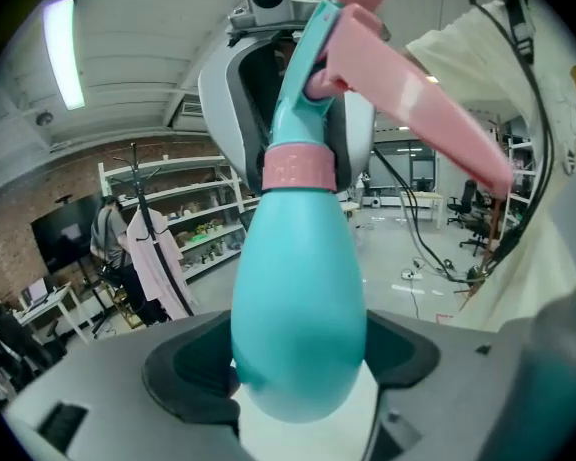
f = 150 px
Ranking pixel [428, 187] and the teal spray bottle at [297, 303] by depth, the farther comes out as pixel [428, 187].
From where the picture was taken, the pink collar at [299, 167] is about 6 centimetres away.
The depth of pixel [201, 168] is 269 centimetres.
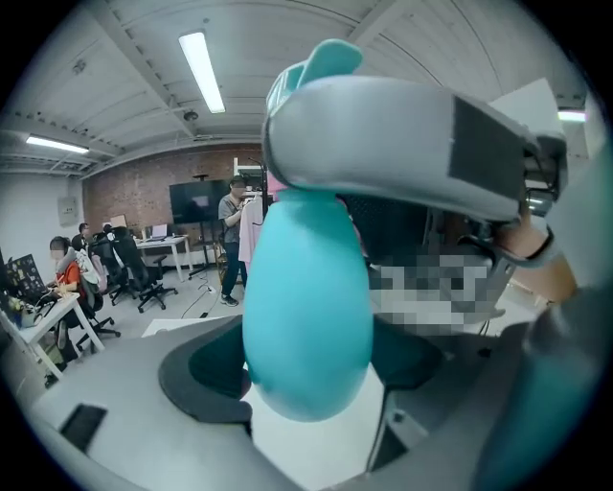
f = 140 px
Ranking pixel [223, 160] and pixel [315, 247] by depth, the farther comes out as pixel [223, 160].
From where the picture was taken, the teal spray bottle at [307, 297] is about 5 centimetres away.
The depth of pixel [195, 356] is 4 centimetres.
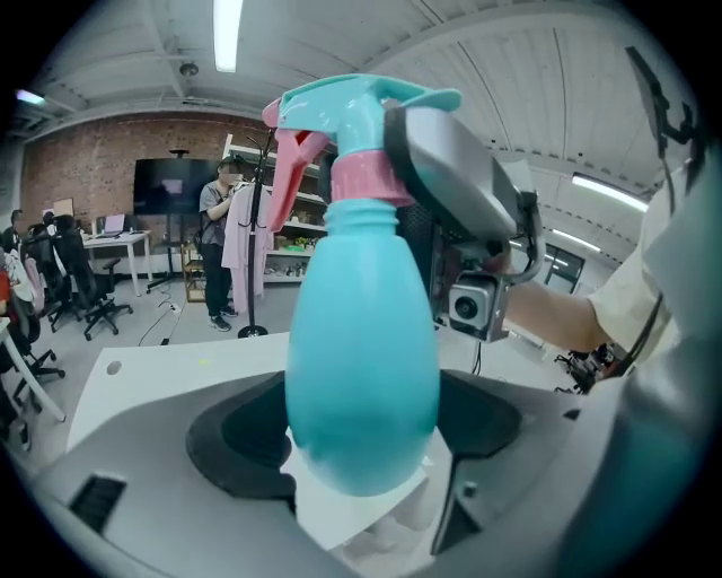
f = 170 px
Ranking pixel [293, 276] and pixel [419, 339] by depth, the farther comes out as pixel [293, 276].
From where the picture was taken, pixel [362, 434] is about 5 centimetres away.
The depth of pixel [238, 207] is 100 centimetres.
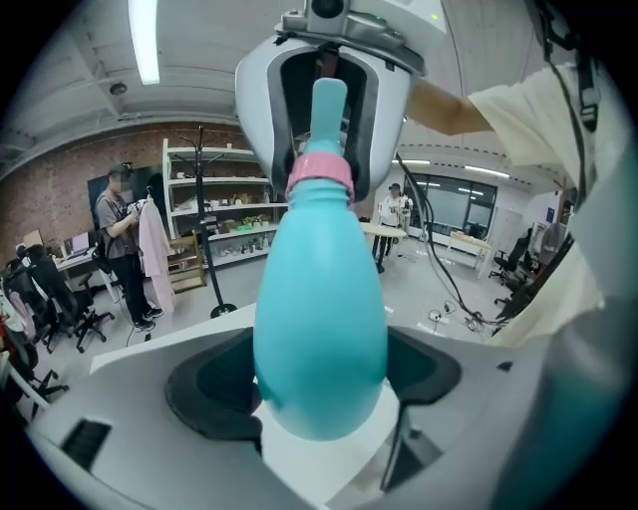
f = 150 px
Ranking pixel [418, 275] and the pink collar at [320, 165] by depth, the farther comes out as pixel [418, 275].
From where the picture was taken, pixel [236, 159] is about 229 centimetres away.
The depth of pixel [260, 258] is 281 centimetres.
